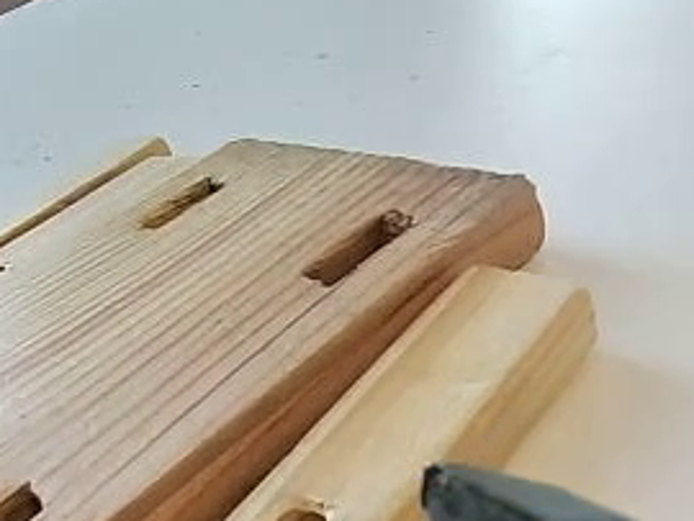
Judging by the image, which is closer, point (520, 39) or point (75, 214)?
point (75, 214)

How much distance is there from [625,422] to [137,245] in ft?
0.510

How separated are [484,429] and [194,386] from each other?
6.8 centimetres

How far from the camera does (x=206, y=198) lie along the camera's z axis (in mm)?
278

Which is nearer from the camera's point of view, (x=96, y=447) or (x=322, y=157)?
(x=96, y=447)

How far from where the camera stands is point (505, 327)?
187mm

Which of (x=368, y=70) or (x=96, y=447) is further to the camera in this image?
(x=368, y=70)

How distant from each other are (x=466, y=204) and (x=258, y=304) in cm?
6.4

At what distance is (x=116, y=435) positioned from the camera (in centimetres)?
17.4

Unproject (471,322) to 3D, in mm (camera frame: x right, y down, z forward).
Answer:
(29, 15, 192)

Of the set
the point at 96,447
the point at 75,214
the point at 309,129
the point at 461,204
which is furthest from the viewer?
the point at 309,129

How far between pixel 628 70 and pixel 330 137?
0.388ft

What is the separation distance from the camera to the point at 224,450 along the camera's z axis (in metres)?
0.168

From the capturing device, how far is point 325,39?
1.584 feet

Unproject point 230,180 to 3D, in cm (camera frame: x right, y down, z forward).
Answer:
(-4.1, -2.7, 28.1)

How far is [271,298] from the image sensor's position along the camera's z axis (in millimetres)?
211

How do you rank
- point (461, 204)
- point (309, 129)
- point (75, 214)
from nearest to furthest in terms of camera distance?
point (461, 204) → point (75, 214) → point (309, 129)

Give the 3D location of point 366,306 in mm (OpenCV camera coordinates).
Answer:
(5, 12, 200)

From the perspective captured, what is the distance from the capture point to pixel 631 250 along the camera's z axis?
246 millimetres

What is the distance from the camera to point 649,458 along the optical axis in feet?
0.578

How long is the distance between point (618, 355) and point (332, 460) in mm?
86

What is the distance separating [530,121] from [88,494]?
23.5 cm

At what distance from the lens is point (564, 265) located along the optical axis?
0.807 feet
